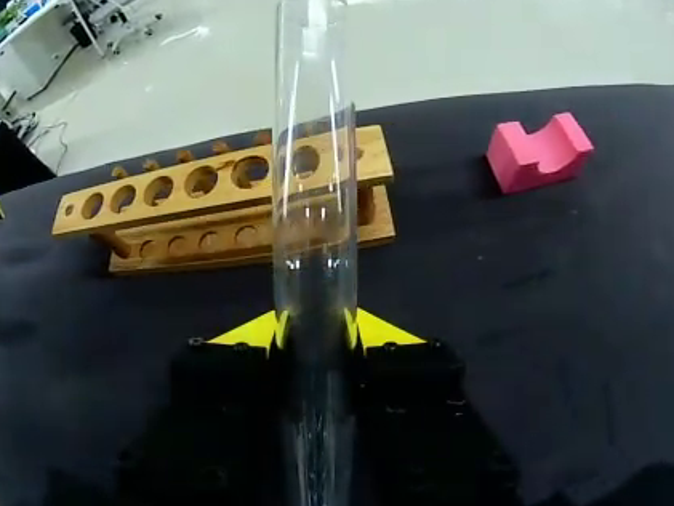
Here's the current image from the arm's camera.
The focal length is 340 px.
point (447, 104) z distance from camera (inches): 11.1
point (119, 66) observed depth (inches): 75.8
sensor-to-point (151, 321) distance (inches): 9.3
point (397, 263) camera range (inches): 9.1
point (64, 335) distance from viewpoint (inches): 9.3
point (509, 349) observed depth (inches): 7.7
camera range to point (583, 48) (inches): 54.7
